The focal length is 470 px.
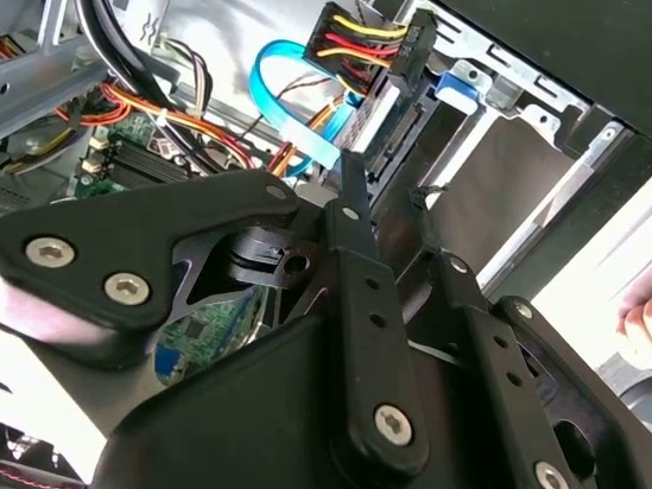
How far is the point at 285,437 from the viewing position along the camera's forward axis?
0.064m

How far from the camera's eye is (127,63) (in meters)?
0.232

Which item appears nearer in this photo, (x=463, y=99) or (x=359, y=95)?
(x=463, y=99)

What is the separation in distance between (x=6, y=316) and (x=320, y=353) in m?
0.047

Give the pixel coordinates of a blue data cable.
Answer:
(263,87)

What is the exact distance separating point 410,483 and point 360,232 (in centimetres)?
6.2

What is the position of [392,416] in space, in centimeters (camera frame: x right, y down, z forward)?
(0.9, 2.4, 6.6)

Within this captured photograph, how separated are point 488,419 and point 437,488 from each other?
0.015m

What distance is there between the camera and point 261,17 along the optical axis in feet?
1.029

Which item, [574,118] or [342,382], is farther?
[574,118]

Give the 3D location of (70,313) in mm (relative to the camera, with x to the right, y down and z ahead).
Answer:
(-35, 9, 65)

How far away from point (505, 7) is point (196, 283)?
13.3 cm

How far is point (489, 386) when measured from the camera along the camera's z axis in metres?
0.081

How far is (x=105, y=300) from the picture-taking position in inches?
2.63

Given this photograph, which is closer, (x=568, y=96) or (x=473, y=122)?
(x=568, y=96)

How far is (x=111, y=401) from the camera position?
0.067m

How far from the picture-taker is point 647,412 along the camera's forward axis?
2.209ft

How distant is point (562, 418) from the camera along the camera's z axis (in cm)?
9.8
